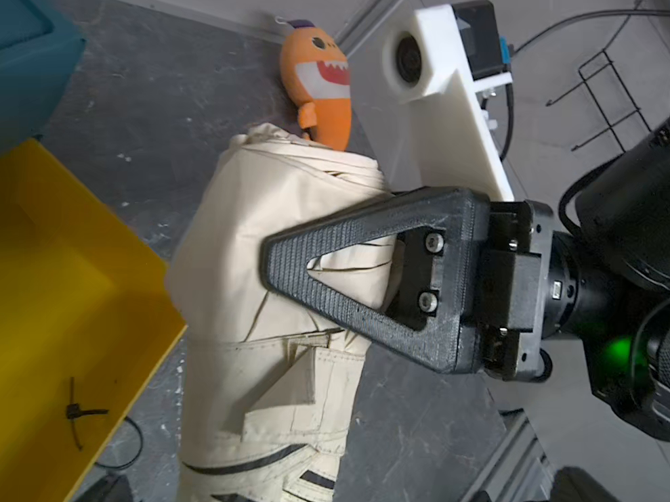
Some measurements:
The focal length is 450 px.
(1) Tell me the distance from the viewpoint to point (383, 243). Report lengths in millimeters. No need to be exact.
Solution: About 168 millimeters
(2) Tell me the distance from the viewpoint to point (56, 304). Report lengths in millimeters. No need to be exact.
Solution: About 305 millimeters
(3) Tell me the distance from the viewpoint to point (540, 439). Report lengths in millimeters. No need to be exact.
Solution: About 797 millimeters
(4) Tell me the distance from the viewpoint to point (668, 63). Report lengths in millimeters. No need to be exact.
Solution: About 613 millimeters
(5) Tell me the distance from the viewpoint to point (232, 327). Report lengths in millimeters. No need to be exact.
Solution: About 147 millimeters
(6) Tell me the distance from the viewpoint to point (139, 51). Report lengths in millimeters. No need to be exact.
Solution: About 550 millimeters
